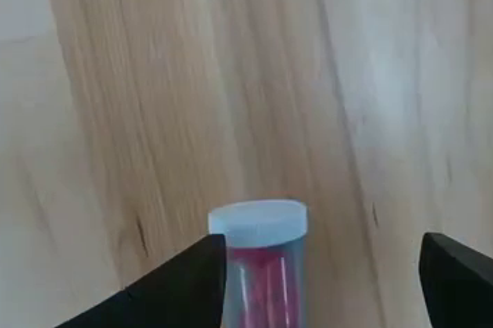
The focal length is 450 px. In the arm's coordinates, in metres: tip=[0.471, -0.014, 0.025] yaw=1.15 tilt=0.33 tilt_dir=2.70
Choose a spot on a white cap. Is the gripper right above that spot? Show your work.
White cap: at (258, 223)
Going straight down, the gripper lands at: (317, 235)
Error right in the picture ≈ -0.017 m
Error up in the picture ≈ 0.007 m
Picture right, in the arm's axes = (cos(yaw), sin(yaw)) = (cos(1.15), sin(1.15)) = (0.408, 0.913)
Picture up, in the arm's axes = (-sin(yaw), cos(yaw)) = (-0.913, 0.408)
Move = error right × picture right + error up × picture up = -0.017 × (0.408, 0.913) + 0.007 × (-0.913, 0.408) = (-0.013, -0.013) m
New position = tip + move = (0.471, -0.014) + (-0.013, -0.013) = (0.458, -0.027) m
Length of the move = √((-0.013)² + (-0.013)²) = 0.018 m
Lined up (within 0.02 m)? 0.018 < 0.02, so yes
